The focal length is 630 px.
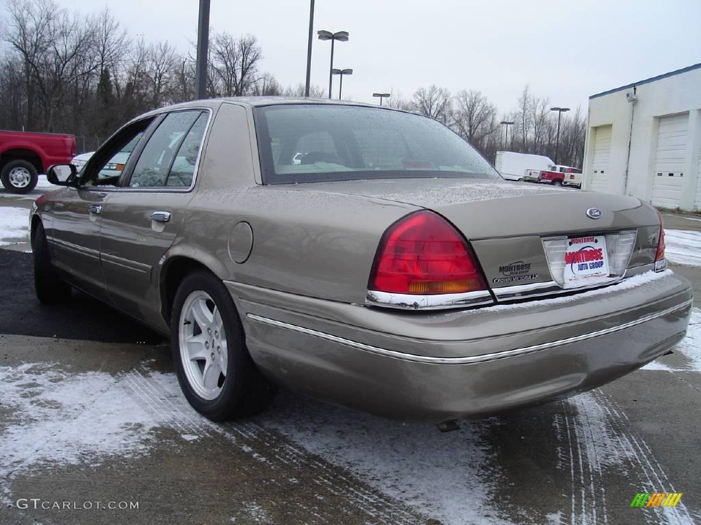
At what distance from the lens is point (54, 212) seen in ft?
14.9

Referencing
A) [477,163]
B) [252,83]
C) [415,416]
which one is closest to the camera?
[415,416]

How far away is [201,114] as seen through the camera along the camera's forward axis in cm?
330

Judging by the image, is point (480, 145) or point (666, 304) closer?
point (666, 304)

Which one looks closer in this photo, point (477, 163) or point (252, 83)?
point (477, 163)

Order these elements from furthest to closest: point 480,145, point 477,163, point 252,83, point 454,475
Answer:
point 480,145, point 252,83, point 477,163, point 454,475

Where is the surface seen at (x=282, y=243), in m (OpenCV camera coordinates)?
(-0.26, -0.07, 2.38)

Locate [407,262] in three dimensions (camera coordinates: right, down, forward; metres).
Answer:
(0.19, 0.00, 2.08)

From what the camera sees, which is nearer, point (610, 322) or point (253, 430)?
point (610, 322)

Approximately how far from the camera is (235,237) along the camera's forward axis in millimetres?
2598

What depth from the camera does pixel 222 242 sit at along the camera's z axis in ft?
8.73

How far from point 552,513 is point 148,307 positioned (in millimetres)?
2219

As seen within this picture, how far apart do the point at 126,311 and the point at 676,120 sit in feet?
78.8

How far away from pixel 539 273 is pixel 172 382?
2136 mm

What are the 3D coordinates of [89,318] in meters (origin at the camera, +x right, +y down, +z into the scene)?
(-1.98, 0.42, 4.73)

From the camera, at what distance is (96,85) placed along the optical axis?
161 ft

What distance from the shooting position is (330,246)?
222cm

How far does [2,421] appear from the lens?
2836 mm

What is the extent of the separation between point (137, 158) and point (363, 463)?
228 cm

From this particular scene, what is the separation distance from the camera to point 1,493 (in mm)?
2256

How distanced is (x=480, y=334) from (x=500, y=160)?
49.2m

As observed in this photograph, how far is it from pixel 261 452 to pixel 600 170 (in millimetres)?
29499

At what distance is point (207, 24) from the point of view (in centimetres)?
926
